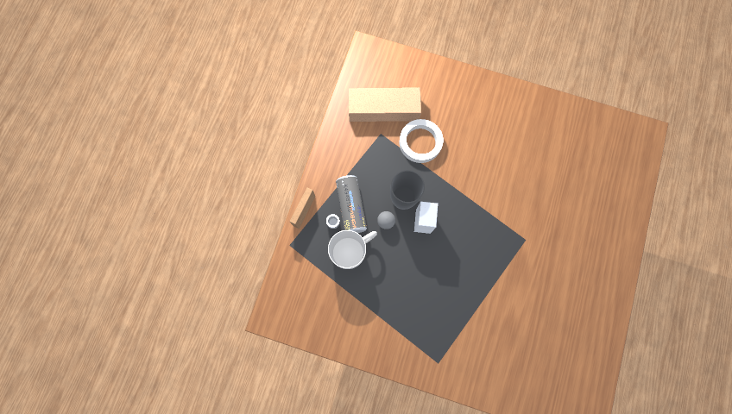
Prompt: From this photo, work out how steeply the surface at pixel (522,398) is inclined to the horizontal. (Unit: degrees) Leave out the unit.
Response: 0

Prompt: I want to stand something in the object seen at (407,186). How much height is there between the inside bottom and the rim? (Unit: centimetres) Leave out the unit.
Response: 10.7

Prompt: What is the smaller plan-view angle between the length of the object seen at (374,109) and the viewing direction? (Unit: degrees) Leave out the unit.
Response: 87

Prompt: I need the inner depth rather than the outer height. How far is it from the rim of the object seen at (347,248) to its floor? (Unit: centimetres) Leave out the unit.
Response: 8.1

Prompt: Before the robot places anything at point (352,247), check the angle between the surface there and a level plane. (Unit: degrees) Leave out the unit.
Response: 0

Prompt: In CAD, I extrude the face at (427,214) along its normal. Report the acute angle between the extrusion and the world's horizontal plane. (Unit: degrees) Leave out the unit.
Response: 90

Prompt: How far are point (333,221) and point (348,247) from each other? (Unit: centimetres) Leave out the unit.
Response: 7.3

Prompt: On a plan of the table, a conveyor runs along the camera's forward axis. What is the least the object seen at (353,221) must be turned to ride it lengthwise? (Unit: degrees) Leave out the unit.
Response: 12

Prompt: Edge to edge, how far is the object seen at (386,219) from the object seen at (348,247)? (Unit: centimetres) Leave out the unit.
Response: 2.4

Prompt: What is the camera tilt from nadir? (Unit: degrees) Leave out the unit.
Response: 12

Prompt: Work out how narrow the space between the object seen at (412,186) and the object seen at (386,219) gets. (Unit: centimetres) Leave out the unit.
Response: 1.9

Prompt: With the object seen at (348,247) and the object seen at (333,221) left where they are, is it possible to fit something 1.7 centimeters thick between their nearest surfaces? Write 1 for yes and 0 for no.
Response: 1

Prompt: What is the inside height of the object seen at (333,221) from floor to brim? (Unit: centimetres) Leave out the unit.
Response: 2.4

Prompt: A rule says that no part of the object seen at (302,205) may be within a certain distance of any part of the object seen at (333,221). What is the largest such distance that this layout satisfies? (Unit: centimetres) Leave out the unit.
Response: 5.3

